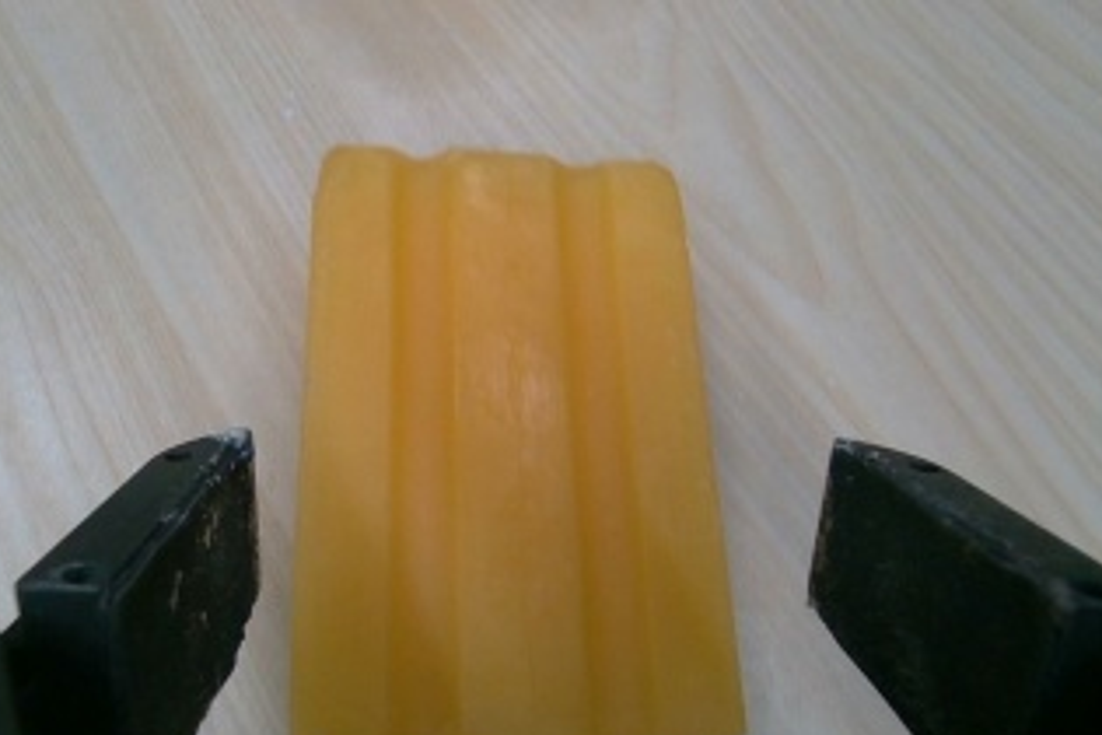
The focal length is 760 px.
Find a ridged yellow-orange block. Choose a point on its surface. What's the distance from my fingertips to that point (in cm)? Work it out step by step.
Where the fingertips would meet: at (520, 463), depth ≈ 11.2 cm
Ridged yellow-orange block: at (516, 621), depth ≈ 12.1 cm
Ahead = object depth - fingertip depth = 12.1 - 11.2 = 0.9 cm
Right of the fingertips ≈ 0.0 cm
Down from the fingertips ≈ 2.6 cm
Straight-line distance = √(ahead² + right² + down²) = √(0.9² + 0.0² + 2.6²) = 2.8 cm
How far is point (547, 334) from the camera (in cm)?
13.7
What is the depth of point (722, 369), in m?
0.174
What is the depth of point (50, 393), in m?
0.155
